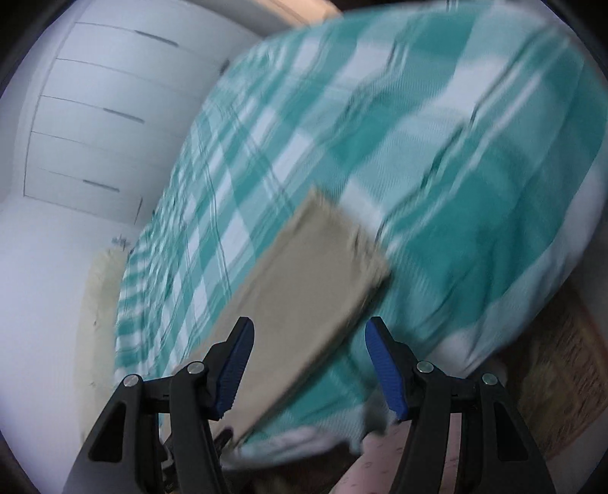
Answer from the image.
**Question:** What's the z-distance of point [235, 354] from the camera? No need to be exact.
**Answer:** It's about 0.09 m away.

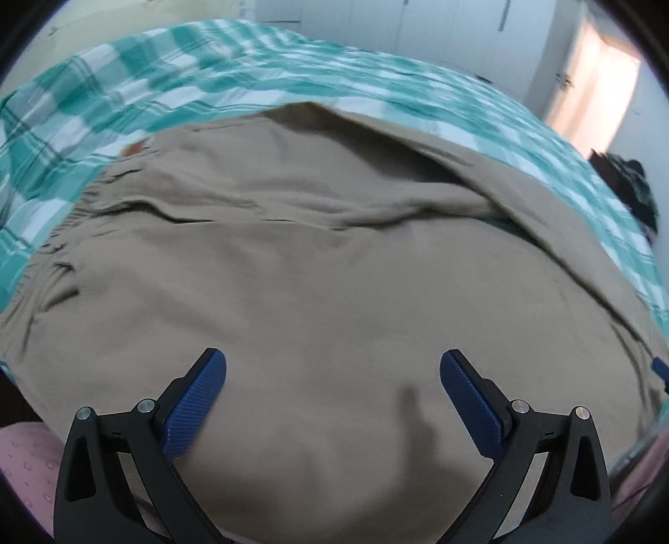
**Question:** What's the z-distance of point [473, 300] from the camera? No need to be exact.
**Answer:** It's about 0.16 m away.

